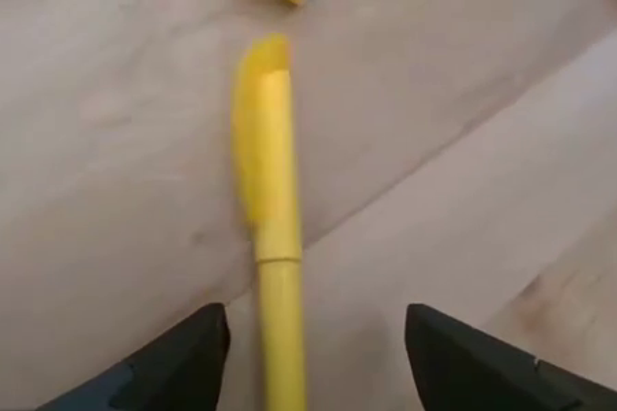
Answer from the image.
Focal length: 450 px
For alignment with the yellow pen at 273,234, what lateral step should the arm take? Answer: Left by 0.011 m.
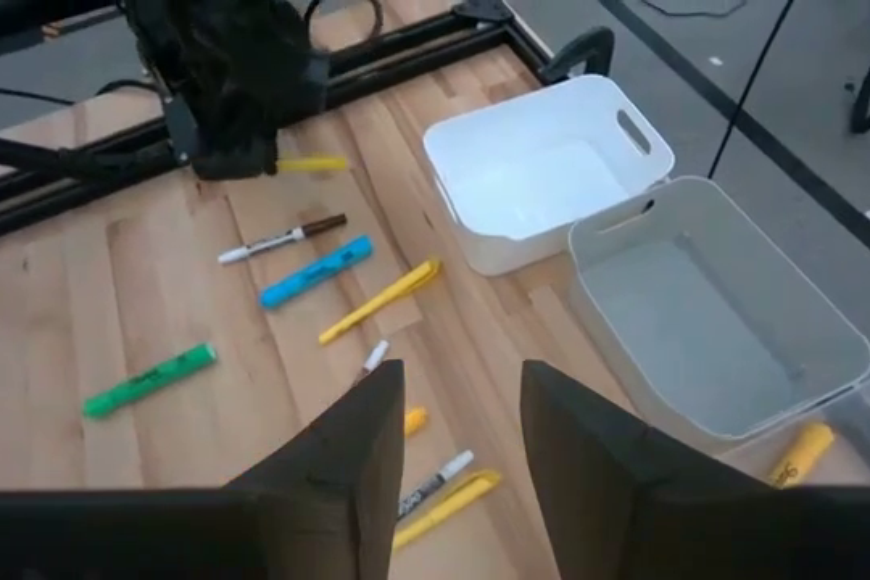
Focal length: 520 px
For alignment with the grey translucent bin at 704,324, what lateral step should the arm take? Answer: Right by 0.237 m.
